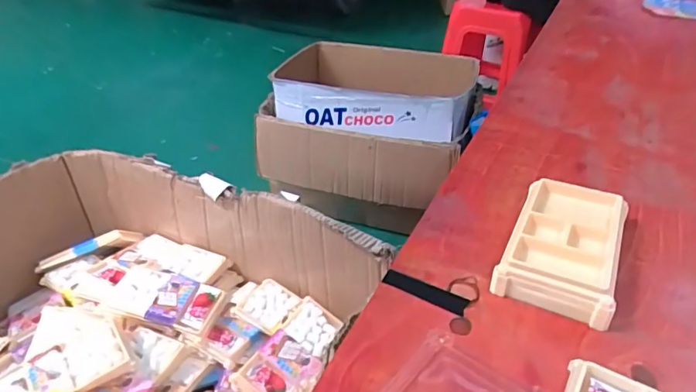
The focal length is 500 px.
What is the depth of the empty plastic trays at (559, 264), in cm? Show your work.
Opposite edges: (590, 188), (548, 310)
Real span ~ 10.3 cm
Span in the image = sqrt((590 - 548)**2 + (310 - 188)**2) = 129 px
Depth = focal length * real span / span in the image = 500 * 10.3 / 129 = 39.9 cm
